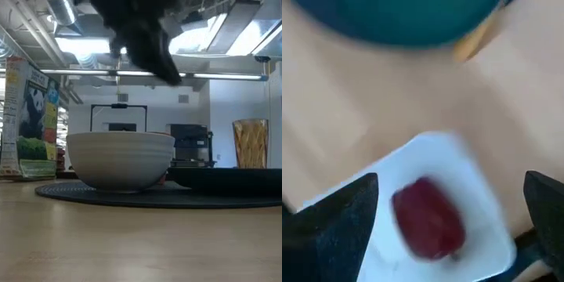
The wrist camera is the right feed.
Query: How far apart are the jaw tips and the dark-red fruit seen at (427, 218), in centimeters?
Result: ~15.4 cm
